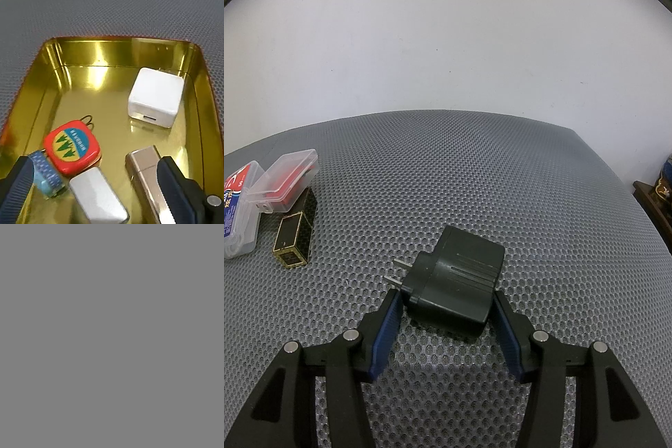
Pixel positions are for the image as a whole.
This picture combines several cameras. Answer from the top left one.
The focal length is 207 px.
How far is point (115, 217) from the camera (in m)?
0.15
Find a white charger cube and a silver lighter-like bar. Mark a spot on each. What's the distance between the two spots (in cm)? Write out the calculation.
White charger cube: pixel (155, 93), depth ≈ 19.0 cm
Silver lighter-like bar: pixel (152, 189), depth ≈ 14.4 cm
Offset in the image plane ≈ 7.6 cm
Depth offset = 19.0 − 14.4 = 4.6 cm
Distance = √(offset in the image plane² + depth offset²) = √(7.6² + 4.6²) = 8.9 cm
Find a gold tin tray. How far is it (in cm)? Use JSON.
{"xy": [210, 95], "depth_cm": 16.6}
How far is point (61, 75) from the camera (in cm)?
25.0
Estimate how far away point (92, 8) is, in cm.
34.7
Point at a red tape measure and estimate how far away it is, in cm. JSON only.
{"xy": [71, 147], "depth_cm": 17.8}
